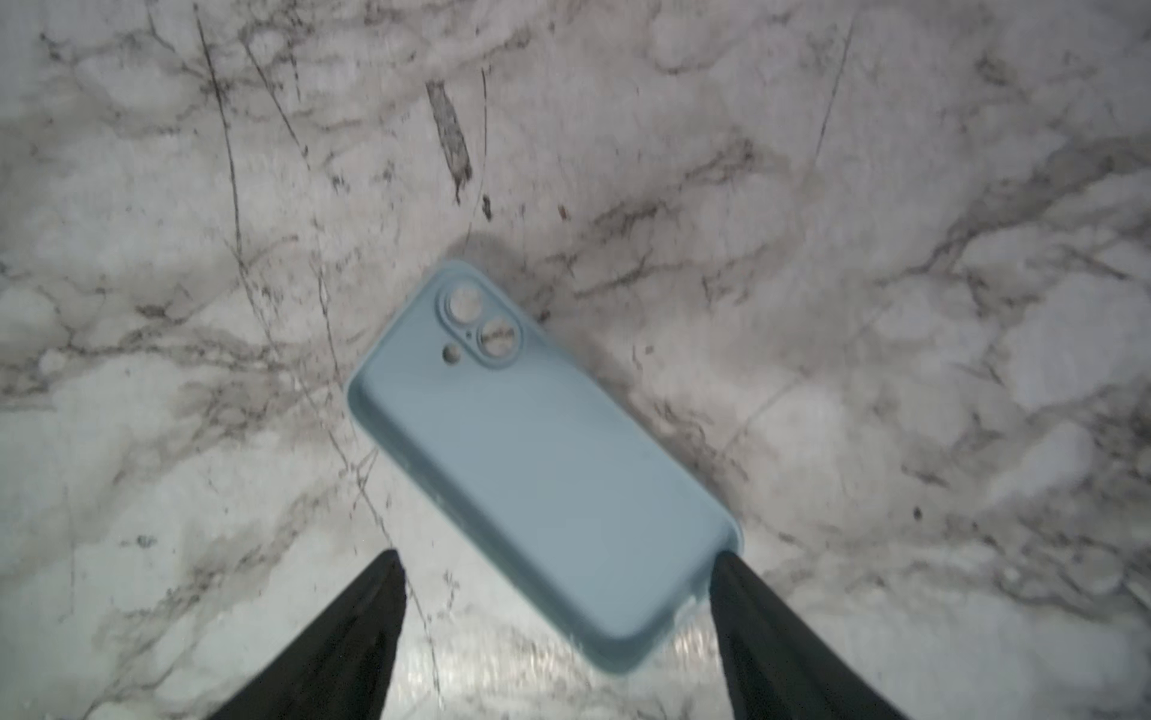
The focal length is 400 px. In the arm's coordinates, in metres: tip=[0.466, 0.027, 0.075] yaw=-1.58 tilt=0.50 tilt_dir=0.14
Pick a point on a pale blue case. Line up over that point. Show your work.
Pale blue case: at (541, 461)
Where the gripper would land: (567, 490)
Offset right in the picture ≈ -0.010 m
Offset up in the picture ≈ 0.011 m
Picture right, in the arm's axes = (cos(yaw), sin(yaw)) = (cos(-1.58), sin(-1.58)) = (-0.009, -1.000)
Picture up, in the arm's axes = (-sin(yaw), cos(yaw)) = (1.000, -0.009)
Move = offset right × picture right + offset up × picture up = -0.010 × (-0.009, -1.000) + 0.011 × (1.000, -0.009) = (0.011, 0.010) m
New position = tip + move = (0.466, 0.027) + (0.011, 0.010) = (0.477, 0.037) m
Distance to move = √(0.011² + 0.010²) = 0.015 m
Lined up already (within 0.02 m)? 0.015 < 0.02, so yes
